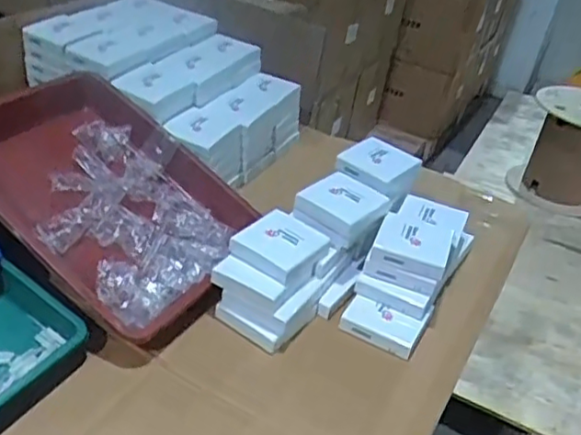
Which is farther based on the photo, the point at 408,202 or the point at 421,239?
the point at 408,202

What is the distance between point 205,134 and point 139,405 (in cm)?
37.3

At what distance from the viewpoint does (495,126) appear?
2.660m

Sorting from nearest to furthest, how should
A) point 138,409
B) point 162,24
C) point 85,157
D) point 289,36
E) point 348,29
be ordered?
point 138,409
point 85,157
point 162,24
point 289,36
point 348,29

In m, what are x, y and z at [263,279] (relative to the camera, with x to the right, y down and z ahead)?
(-0.030, 0.068, 0.697)

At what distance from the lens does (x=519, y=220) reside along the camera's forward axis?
3.195 feet

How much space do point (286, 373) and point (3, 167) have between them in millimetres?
386

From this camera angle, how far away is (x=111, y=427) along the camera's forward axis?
1.917 feet

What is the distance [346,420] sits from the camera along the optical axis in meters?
0.654

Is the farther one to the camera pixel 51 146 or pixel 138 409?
pixel 51 146

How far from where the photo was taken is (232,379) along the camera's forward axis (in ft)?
2.183

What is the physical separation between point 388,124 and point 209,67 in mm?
1559

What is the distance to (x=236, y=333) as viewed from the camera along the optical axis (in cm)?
71.5

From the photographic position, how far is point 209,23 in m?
0.963

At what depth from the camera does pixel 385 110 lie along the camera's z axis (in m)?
2.244

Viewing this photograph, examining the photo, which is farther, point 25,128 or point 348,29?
point 348,29

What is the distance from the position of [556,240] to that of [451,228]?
1.420m

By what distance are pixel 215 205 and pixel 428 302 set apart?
0.293 meters

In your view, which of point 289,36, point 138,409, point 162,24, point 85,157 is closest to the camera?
point 138,409

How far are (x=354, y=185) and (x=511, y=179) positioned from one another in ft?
5.979

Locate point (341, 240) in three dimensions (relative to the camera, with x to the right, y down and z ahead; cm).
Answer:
(6.0, 2.8, 75.8)

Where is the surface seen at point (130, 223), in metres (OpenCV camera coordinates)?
(-0.195, 0.007, 0.763)

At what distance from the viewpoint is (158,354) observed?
0.674 m
